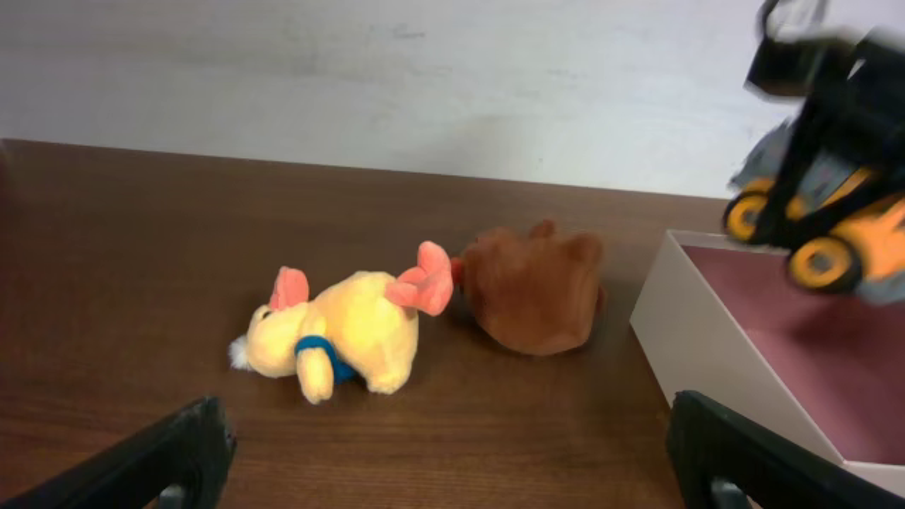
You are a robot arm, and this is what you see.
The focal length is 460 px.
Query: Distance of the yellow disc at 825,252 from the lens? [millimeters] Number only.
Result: 248
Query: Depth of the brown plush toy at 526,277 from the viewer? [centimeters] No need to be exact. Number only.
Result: 33
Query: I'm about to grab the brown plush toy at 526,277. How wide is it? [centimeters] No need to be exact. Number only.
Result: 10
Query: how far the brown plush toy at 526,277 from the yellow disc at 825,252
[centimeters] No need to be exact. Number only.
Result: 17
